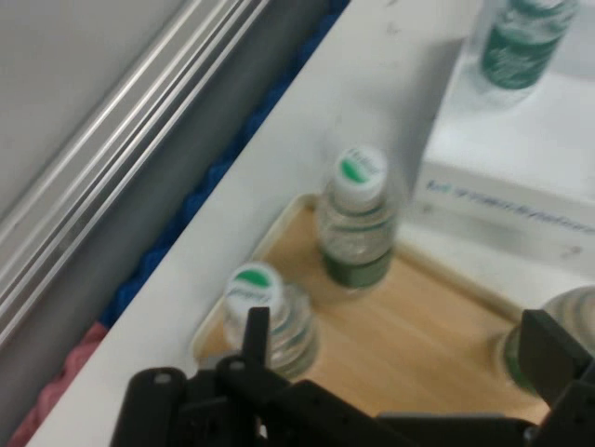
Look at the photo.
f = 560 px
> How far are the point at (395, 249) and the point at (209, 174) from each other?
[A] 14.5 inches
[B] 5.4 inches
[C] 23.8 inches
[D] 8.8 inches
A
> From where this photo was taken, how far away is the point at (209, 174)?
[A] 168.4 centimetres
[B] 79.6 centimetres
B
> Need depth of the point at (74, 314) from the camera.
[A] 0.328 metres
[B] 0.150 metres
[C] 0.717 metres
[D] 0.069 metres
C
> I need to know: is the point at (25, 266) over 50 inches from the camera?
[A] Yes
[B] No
B
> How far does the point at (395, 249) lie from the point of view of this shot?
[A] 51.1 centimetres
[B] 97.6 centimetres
A
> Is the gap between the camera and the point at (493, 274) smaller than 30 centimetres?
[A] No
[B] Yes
A
